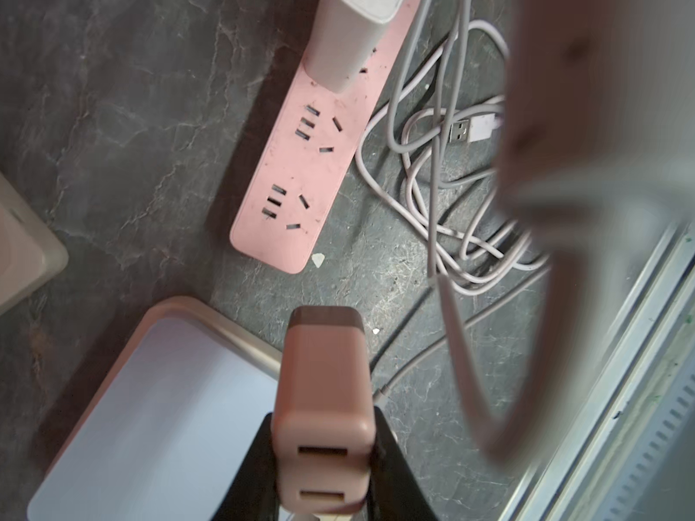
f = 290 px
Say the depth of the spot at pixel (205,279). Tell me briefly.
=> Around 173 mm.
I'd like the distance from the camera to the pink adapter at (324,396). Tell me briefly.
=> About 74 mm.
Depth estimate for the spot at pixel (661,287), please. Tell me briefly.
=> I'd estimate 271 mm.
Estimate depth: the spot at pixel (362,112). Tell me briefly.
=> I'd estimate 158 mm.
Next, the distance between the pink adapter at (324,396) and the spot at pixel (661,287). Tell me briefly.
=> The distance is about 332 mm.
